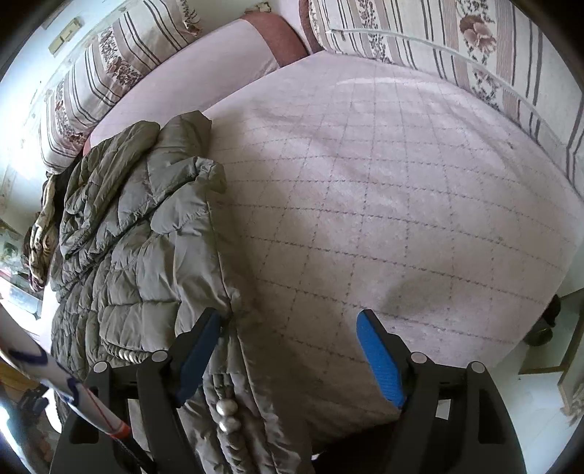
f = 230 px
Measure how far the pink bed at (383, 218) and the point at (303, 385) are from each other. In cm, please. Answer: Approx. 13.1 centimeters.
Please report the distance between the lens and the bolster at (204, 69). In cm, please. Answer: Approx. 43.4 centimeters.
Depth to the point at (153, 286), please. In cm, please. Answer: Approx. 15.9 centimeters.
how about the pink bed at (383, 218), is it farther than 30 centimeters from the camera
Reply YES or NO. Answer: NO.
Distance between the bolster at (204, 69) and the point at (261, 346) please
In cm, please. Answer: Approx. 67.4 centimeters.
